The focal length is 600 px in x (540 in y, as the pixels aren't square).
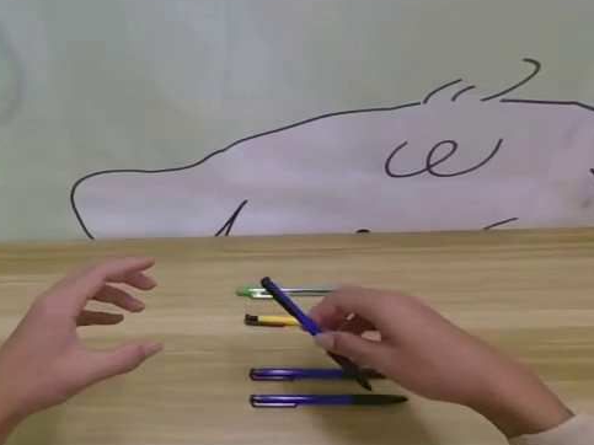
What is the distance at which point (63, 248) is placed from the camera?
0.670 metres

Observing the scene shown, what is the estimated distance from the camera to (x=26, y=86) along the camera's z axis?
55.0 centimetres

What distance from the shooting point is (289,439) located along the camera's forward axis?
532 millimetres

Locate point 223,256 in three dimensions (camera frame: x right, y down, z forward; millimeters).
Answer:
(-85, 43, 701)

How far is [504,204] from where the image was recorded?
30.38 inches

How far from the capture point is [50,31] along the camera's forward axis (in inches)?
20.22

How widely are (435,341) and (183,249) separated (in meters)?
0.335

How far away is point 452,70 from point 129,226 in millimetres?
381

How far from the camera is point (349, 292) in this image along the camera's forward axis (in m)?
0.513

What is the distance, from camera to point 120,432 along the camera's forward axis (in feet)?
1.663

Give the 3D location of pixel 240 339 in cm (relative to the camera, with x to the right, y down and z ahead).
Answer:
(-5.8, 13.1, 61.4)

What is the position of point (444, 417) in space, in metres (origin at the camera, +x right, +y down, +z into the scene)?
(0.124, 0.191, 0.584)

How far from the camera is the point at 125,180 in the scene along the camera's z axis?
66.2 cm

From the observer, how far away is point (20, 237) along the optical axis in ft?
2.202
